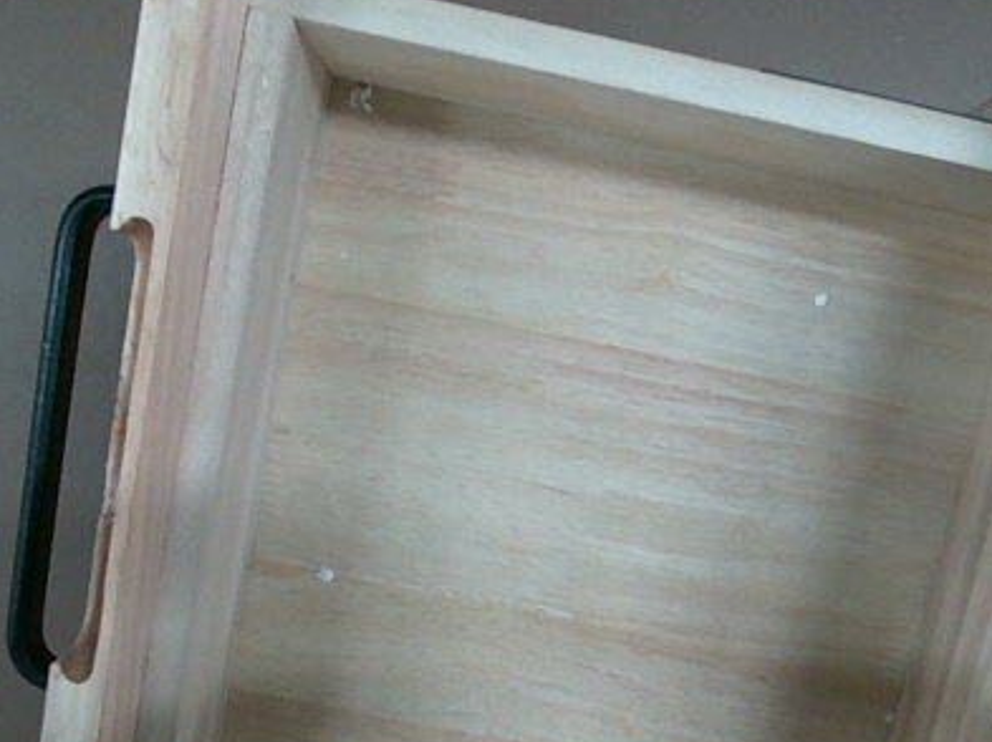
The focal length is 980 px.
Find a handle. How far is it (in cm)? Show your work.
Location: (87, 210)
Opposite edges: (24, 678), (87, 190)
Size in the image = sqrt((87 - 24)**2 + (678 - 190)**2) = 492 px
Physical size ~ 15.9 cm
Distance = focal length * physical size / size in the image = 980 * 15.9 / 492 = 31.7 cm
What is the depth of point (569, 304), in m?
0.357
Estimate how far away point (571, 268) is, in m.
0.354
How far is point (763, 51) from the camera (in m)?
0.543
